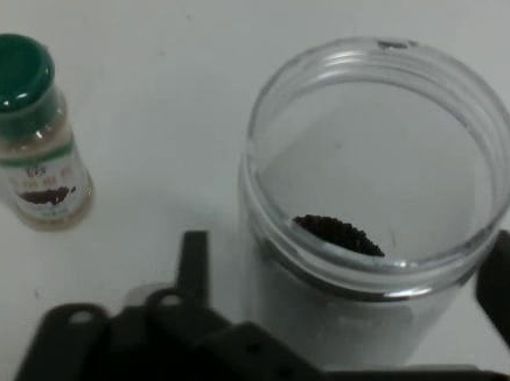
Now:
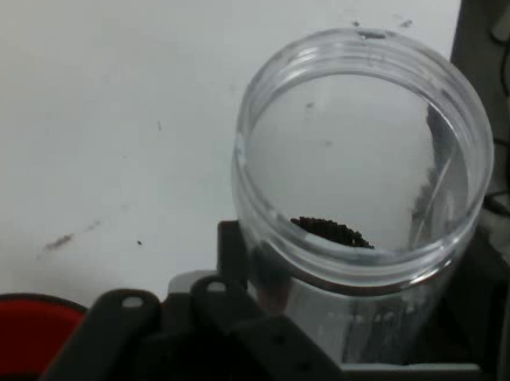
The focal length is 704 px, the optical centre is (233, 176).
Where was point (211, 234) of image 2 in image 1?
out of view
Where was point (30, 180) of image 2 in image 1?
hidden
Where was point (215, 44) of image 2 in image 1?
[479, 101]
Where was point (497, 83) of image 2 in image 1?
out of view
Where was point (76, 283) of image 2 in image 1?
out of view
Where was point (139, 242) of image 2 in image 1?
out of view
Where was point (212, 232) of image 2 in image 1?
out of view
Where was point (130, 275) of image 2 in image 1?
out of view
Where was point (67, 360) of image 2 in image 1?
on the gripper
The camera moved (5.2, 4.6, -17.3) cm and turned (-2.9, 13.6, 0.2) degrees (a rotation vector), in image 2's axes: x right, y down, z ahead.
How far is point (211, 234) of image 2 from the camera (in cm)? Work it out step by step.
In image 1: out of view, so can't triangulate
Depth: about 48.9 cm
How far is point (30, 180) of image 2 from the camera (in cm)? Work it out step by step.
In image 1: hidden, so can't triangulate
Depth: about 48.4 cm
